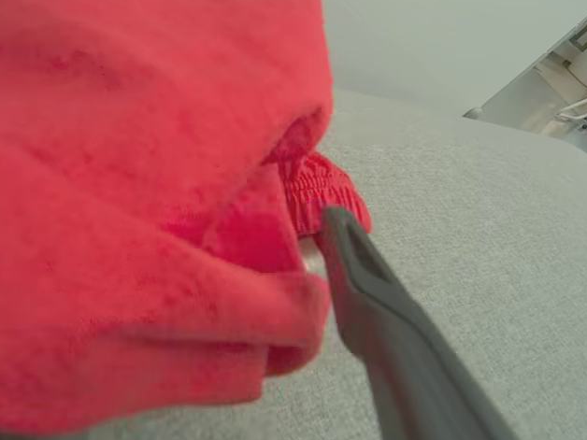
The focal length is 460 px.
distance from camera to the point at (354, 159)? Depth: 11.3 in.
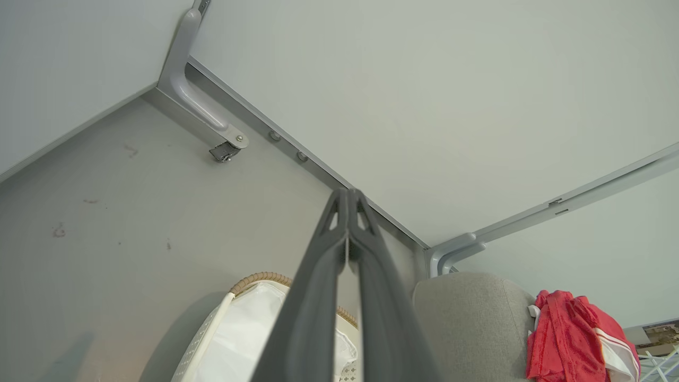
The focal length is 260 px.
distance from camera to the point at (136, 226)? Depth: 17.0 in.
